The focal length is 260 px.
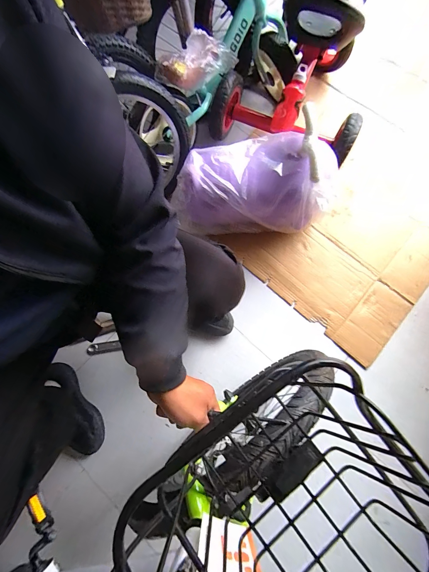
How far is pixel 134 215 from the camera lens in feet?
1.001

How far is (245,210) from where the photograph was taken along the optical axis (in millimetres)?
800

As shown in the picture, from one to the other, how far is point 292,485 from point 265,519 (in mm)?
46

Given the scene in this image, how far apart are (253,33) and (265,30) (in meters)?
0.043

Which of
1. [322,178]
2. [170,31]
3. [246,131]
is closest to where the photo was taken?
[322,178]

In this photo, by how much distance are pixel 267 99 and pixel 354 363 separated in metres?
1.068

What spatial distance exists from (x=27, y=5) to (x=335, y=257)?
0.936 metres

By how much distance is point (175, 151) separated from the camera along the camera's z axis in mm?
875

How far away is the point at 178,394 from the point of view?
1.208 ft

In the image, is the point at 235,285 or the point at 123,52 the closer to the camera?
the point at 235,285

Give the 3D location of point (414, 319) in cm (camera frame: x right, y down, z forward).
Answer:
(67.1, 11.3, 87.7)

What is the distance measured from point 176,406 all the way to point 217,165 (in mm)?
654

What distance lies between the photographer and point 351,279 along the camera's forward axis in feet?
2.938

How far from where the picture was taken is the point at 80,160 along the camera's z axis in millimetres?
240

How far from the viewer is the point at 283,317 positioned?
2.842 ft

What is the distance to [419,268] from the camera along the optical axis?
0.884 metres

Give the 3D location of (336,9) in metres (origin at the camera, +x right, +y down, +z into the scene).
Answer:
(0.310, -0.701, 0.668)

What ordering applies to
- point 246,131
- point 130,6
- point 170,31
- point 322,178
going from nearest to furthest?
point 130,6, point 322,178, point 170,31, point 246,131

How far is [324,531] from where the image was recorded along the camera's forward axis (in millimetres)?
289

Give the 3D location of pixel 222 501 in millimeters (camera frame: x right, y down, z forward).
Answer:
(10, 275, 333)

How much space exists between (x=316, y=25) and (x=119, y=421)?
1.285 meters

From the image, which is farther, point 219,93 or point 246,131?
point 246,131

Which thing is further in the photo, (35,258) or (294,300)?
(294,300)
